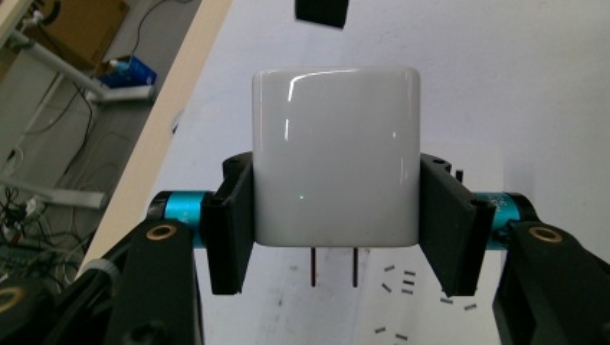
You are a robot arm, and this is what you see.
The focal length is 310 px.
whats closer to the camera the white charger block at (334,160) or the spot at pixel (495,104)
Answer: Looks like the white charger block at (334,160).
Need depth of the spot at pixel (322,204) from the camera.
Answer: It's 77mm away.
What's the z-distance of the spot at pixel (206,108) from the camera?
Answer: Around 409mm.
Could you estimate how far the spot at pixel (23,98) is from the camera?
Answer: 1787mm.
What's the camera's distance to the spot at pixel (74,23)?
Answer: I'd estimate 1763mm.
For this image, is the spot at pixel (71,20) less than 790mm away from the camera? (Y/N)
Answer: N.
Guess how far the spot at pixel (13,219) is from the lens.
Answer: It's roughly 1459mm from the lens.
